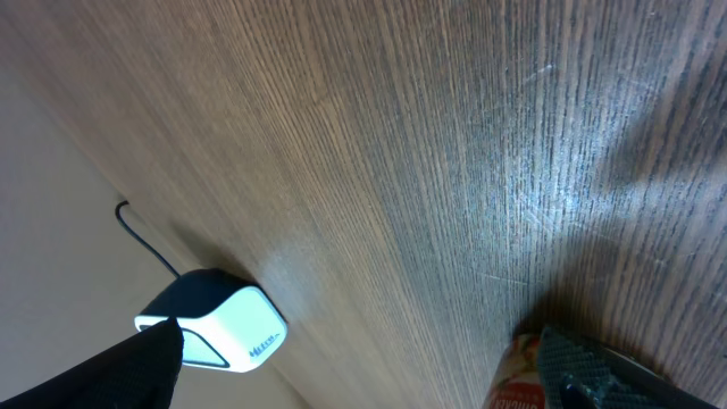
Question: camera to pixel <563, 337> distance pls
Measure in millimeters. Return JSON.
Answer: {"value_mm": 83}

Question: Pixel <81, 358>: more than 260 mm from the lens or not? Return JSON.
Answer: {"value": true}

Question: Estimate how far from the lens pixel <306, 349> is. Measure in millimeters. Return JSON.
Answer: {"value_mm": 414}

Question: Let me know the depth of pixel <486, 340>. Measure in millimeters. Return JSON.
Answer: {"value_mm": 185}

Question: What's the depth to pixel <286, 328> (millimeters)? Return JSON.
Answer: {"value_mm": 384}

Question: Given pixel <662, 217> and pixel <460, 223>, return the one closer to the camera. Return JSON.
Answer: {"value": "pixel <662, 217>"}

